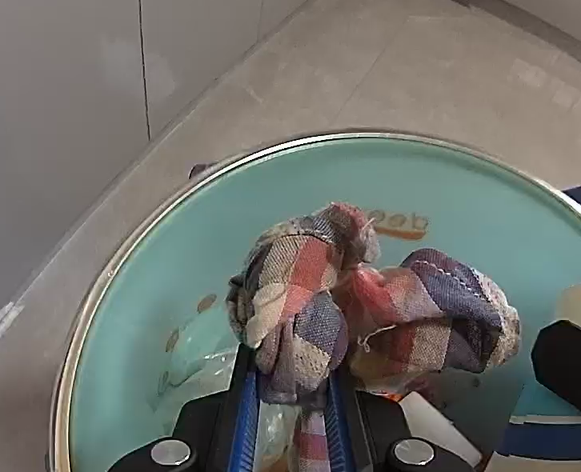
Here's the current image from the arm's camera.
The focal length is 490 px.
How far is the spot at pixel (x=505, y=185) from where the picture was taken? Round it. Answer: 19 cm.
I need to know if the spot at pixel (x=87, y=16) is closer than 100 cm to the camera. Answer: Yep.
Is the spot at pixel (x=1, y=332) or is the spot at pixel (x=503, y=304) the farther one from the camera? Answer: The spot at pixel (x=1, y=332).
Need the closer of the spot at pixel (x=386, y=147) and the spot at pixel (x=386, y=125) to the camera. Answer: The spot at pixel (x=386, y=147).
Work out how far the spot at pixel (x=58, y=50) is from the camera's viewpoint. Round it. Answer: 52 cm.
